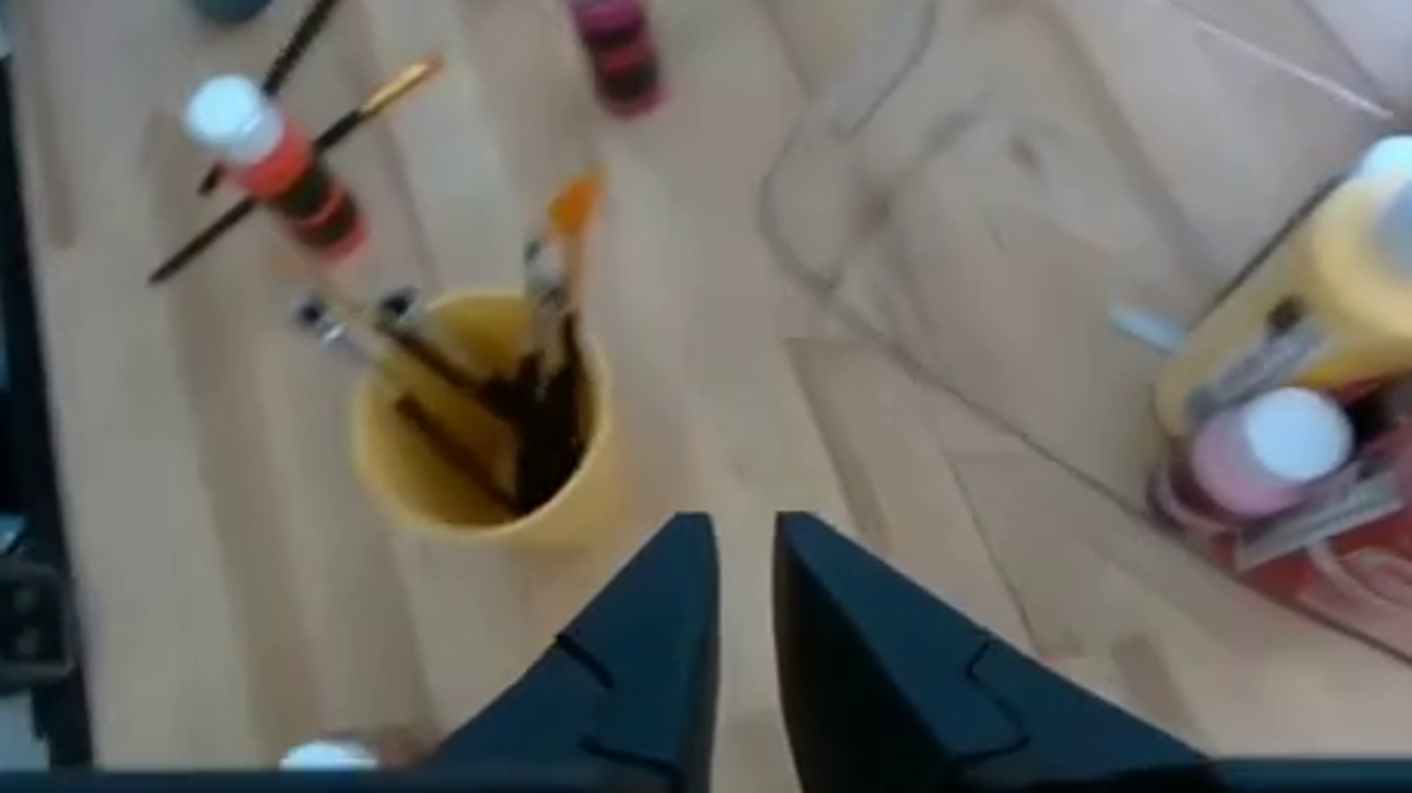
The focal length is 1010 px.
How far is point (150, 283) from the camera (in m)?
0.468
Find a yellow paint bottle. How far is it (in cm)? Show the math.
Pixel: (1388, 280)
Edge pixels: (1325, 198), (1375, 380)
Apparent size = sqrt((1375 - 1325)**2 + (380 - 198)**2) = 189 px
True size ~ 5.1 cm
Distance = focal length * true size / apparent size = 1010 * 5.1 / 189 = 27.3 cm
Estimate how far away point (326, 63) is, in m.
0.496
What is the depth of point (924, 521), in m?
0.389
